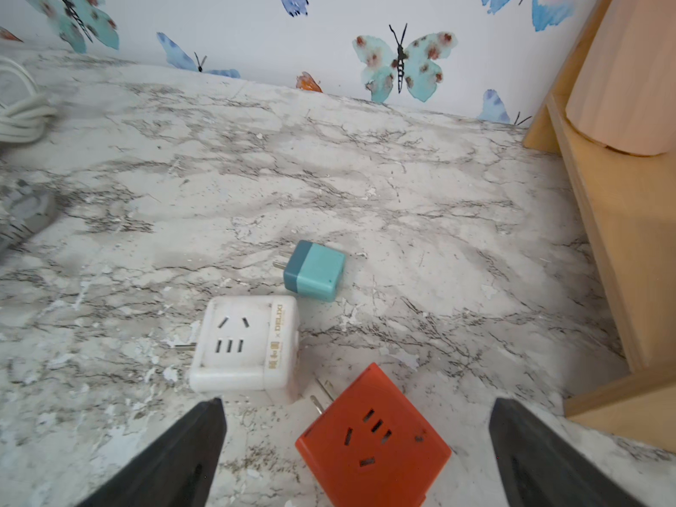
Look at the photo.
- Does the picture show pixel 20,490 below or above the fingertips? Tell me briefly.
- In the picture, pixel 20,490 is below the fingertips.
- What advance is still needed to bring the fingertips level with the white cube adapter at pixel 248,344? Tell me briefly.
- Close to 2.8 in.
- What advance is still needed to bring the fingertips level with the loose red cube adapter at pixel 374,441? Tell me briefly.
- Close to 1.2 in.
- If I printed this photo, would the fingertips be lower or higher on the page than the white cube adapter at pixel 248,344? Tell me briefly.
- In the photo, the fingertips appear lower than the white cube adapter at pixel 248,344.
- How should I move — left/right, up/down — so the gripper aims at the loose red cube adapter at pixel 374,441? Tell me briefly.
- 0.5 in to the right and 2.2 in down, roughly.
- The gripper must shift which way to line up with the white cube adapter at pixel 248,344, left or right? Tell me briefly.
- For the white cube adapter at pixel 248,344, it's left.
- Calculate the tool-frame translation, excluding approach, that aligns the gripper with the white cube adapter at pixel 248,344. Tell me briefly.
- It's 2.5 in to the left and 1.4 in down.
